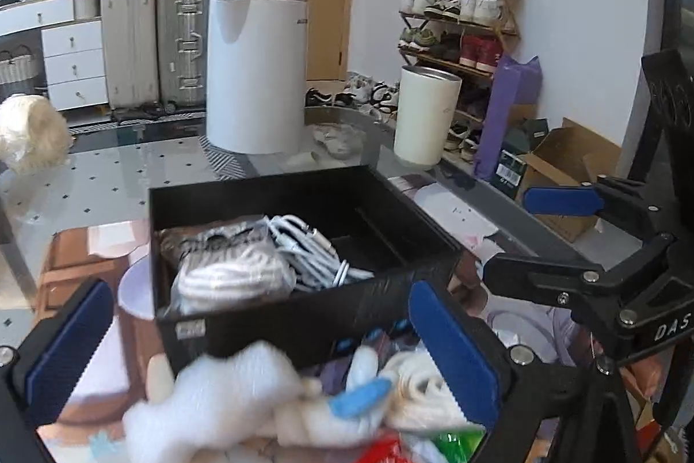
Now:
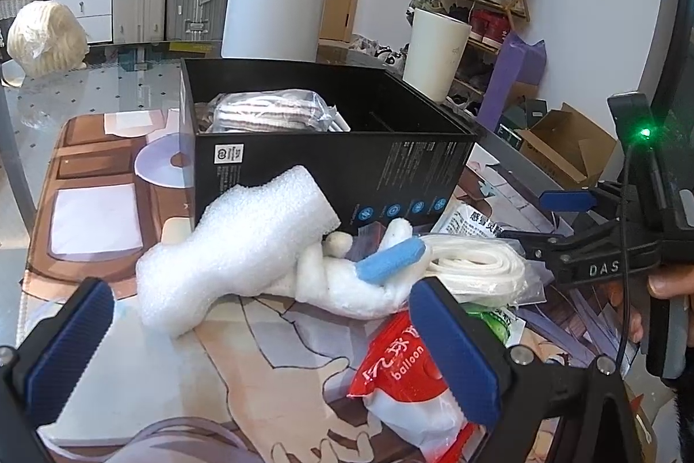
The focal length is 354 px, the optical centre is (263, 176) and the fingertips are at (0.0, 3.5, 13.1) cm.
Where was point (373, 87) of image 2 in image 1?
[356, 190]
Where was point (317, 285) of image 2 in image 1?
[294, 427]
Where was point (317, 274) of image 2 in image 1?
[293, 418]
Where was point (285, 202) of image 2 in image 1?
[248, 384]
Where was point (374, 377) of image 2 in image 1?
out of view
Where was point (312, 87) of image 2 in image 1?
[288, 206]
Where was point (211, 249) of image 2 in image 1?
[188, 415]
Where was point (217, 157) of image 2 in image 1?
[180, 334]
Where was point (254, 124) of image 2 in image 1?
[214, 299]
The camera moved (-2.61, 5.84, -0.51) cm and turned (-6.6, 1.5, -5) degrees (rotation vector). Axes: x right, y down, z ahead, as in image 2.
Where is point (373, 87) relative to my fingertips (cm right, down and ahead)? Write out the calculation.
In image 1: (356, 190)
Lens distortion: too large to triangulate
Depth ~ 29.1 cm
Right of the camera ~ 9.6 cm
Down from the camera ~ -7.8 cm
From the fingertips = (right, down, depth) - fingertips = (9.6, -7.8, 29.1) - (0.0, 3.5, 13.1) = (9.6, -11.3, 16.0) cm
Would closing now pinch that exact spot? no
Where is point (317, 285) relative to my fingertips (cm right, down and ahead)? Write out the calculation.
In image 1: (294, 427)
Lens distortion: too large to triangulate
Depth ~ 14.0 cm
Right of the camera ~ 2.3 cm
Down from the camera ~ 4.5 cm
From the fingertips = (right, down, depth) - fingertips = (2.3, 4.5, 14.0) - (0.0, 3.5, 13.1) = (2.3, 1.0, 0.9) cm
Would closing now pinch that exact spot? maybe
